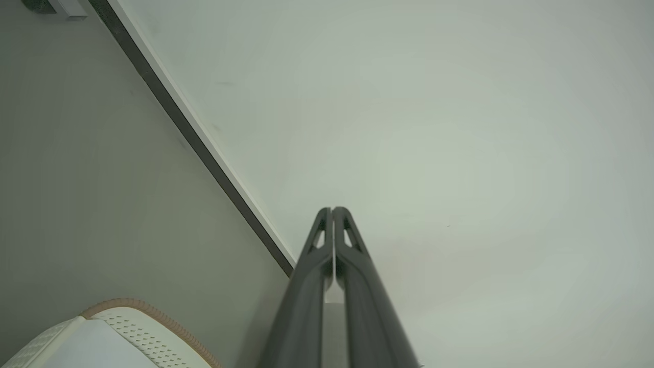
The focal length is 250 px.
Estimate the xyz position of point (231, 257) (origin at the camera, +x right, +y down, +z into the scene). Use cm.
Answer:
(-28.0, 18.1, 72.0)

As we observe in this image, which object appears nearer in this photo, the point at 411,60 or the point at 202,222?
the point at 411,60

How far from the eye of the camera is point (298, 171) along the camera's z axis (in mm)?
704

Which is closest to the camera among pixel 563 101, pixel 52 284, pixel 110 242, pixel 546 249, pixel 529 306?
pixel 52 284

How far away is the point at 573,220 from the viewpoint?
0.691 m

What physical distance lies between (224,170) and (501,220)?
0.821 m

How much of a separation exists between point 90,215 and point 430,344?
1.304 m

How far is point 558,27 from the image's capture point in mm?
463

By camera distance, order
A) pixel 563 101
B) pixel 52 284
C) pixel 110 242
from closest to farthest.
pixel 52 284 < pixel 110 242 < pixel 563 101

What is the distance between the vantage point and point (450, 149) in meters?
0.625

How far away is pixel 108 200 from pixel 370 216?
0.634 meters

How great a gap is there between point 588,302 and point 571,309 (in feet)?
0.203

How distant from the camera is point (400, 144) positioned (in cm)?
63.1

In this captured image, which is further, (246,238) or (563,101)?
(246,238)

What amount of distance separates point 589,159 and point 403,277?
623 millimetres

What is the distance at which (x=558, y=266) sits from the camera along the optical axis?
788 millimetres

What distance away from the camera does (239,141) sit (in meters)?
0.673

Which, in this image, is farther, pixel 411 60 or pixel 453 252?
pixel 453 252

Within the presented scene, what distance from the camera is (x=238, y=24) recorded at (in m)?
0.520

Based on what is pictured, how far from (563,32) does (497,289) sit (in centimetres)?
79.3

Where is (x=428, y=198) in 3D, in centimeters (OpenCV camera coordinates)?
(28.7, 0.7, 70.8)

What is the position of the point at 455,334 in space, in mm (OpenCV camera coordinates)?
(551, 599, 1054)

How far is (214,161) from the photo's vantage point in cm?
71.1
